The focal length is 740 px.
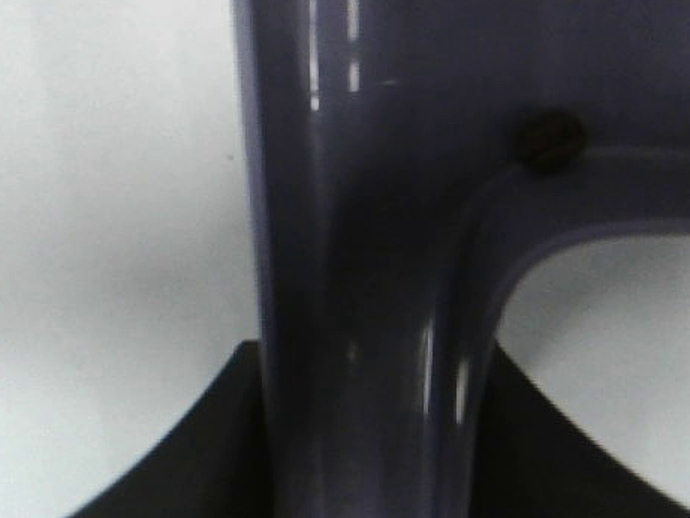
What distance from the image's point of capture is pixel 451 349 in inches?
4.73

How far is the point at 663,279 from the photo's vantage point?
0.122 metres

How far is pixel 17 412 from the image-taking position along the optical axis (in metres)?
0.143

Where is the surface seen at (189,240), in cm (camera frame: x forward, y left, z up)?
(12.4, 2.6, 0.3)

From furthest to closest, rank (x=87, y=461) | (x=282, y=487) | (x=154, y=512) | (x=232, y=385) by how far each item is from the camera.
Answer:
1. (x=87, y=461)
2. (x=282, y=487)
3. (x=232, y=385)
4. (x=154, y=512)

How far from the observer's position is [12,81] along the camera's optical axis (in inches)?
4.45

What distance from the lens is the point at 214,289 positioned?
0.127 metres

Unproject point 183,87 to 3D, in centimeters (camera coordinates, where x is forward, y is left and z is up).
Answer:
(11.2, 2.5, 2.6)

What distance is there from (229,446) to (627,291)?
2.84 inches

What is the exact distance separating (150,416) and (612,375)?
8.4 cm

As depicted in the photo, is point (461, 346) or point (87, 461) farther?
point (87, 461)

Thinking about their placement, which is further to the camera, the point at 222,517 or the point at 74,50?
the point at 74,50

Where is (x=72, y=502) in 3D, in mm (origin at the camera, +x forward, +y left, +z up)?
(154, 54, -48)

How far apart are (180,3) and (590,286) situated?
7.9 cm

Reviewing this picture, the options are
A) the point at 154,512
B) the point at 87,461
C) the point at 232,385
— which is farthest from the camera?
the point at 87,461

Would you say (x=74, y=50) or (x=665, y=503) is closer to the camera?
(x=665, y=503)

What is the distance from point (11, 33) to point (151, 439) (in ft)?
0.253

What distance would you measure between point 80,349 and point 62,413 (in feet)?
0.051

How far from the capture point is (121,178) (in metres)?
0.119

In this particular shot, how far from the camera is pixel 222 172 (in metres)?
0.118

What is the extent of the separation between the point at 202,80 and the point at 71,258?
4.0 centimetres

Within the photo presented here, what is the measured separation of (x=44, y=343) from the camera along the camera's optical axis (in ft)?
0.444

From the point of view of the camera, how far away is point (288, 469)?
12.6 centimetres
